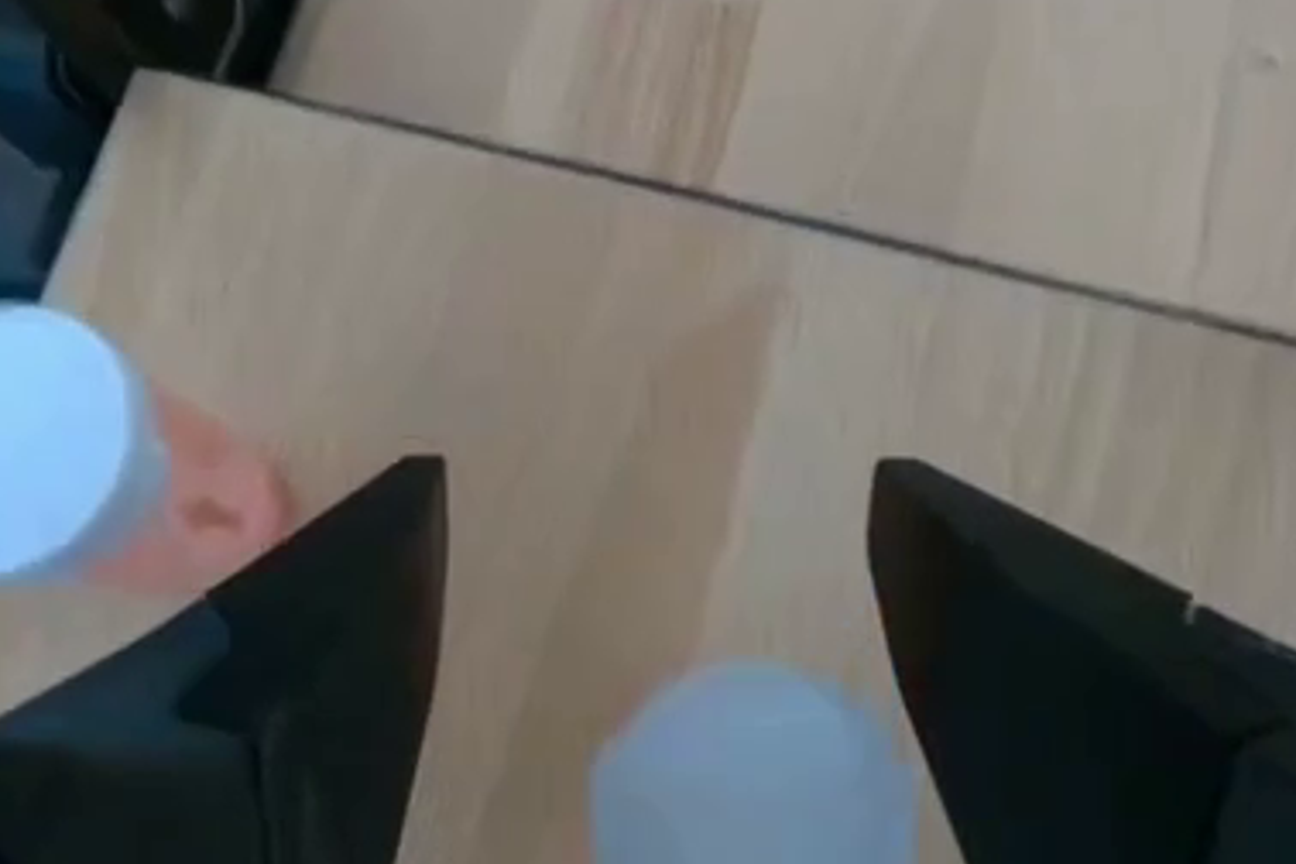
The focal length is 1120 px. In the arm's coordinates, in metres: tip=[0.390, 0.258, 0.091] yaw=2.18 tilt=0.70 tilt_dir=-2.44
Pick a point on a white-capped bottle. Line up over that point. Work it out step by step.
White-capped bottle: pixel (752, 793)
Where the gripper would land: (668, 592)
Gap right in the image ≈ 0.006 m
Gap up in the image ≈ -0.023 m
Image right, in the arm's axes = (cos(yaw), sin(yaw)) = (cos(2.18), sin(2.18)) = (-0.572, 0.820)
Image up, in the arm's axes = (-sin(yaw), cos(yaw)) = (-0.820, -0.572)
Move = gap right × image right + gap up × image up = 0.006 × (-0.572, 0.820) + (-0.023) × (-0.820, -0.572) = (0.015, 0.018) m
Target = tip + move = (0.390, 0.258) + (0.015, 0.018) = (0.405, 0.276) m
Length of the move = √(0.015² + 0.018²) = 0.023 m
Lined up before the move (within 0.02 m)? 0.023 ≥ 0.02, so no
